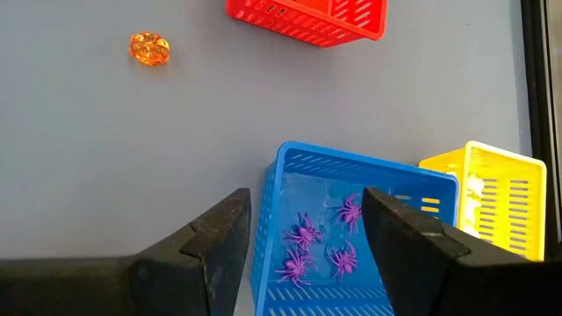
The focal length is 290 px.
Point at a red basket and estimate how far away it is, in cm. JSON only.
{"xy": [327, 23], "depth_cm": 18.8}
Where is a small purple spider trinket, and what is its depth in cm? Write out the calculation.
Position in the image: (349, 211)
Edge pixels: (349, 196), (349, 232)
Apparent size = 232 - 196 = 36 px
True size ~ 3.0 cm
Distance = focal length * true size / apparent size = 290 * 3.0 / 36 = 24.2 cm
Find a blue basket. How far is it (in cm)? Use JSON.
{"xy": [314, 175], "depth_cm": 22.8}
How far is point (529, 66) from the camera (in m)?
0.358
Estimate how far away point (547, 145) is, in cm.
34.7
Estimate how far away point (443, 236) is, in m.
0.067
